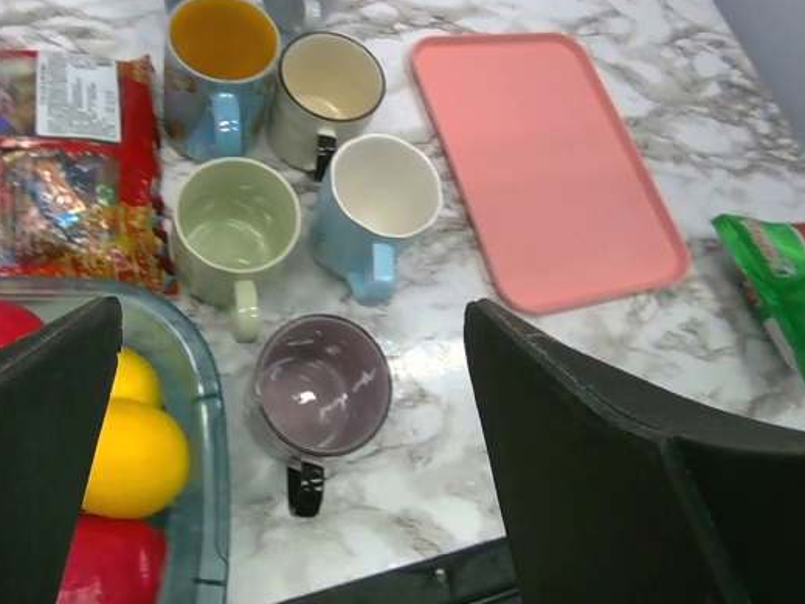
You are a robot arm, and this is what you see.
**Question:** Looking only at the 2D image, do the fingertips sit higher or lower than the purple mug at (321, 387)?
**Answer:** higher

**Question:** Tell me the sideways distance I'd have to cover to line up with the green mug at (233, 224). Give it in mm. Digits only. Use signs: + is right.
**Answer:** -63

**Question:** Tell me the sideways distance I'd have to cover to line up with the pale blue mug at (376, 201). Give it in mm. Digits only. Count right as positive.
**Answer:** +50

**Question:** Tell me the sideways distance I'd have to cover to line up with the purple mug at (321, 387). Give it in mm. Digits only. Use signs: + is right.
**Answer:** +10

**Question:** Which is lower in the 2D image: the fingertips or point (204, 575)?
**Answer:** point (204, 575)

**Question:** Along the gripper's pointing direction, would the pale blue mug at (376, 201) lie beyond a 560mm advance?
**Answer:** no

